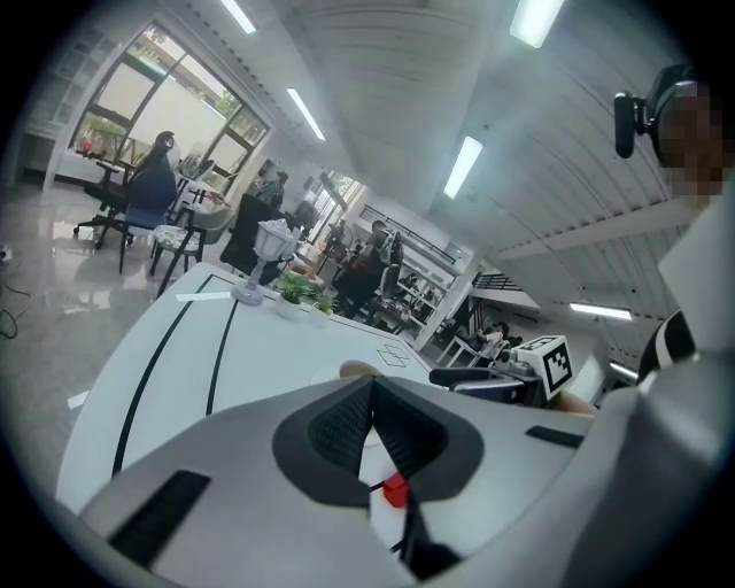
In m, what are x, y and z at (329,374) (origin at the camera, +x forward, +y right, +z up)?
(0.300, -0.077, -0.151)

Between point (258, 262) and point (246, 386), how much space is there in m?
0.25

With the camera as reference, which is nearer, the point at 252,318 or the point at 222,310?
the point at 222,310

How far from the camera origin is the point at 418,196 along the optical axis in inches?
130.74

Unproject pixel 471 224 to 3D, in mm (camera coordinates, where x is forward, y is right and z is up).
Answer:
(3027, 1999, 1371)

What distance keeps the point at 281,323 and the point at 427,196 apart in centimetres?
367.8

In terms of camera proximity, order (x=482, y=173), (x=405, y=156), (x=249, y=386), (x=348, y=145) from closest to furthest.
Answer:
(x=249, y=386), (x=482, y=173), (x=405, y=156), (x=348, y=145)

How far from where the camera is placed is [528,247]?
2.32 meters

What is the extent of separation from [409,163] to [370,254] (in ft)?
6.20

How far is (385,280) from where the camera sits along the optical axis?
206.5cm

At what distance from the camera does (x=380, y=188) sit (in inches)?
148.81

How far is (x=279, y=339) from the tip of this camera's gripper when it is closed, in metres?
0.27

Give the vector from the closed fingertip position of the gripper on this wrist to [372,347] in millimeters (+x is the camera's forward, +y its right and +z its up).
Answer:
(425, -1, -117)

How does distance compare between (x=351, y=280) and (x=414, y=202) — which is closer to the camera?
(x=351, y=280)

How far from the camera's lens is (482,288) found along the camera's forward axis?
190.05 inches

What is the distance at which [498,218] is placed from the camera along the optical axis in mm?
2351

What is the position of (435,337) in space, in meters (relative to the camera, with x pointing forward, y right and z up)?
(4.590, 1.820, -1.213)

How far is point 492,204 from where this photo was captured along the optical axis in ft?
7.18

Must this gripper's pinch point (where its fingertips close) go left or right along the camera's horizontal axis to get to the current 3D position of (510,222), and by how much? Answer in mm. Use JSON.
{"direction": "right", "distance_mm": 2232}

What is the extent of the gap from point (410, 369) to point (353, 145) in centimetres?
394.2

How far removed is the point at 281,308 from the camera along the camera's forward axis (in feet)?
1.20

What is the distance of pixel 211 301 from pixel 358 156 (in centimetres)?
409.6

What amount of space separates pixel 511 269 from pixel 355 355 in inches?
169.49

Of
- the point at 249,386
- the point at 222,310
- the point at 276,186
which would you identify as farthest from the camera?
the point at 276,186

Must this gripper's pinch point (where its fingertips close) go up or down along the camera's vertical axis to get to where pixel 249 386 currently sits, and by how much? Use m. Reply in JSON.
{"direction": "down", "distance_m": 0.067}

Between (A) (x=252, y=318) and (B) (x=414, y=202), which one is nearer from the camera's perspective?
(A) (x=252, y=318)

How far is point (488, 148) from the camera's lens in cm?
139.0
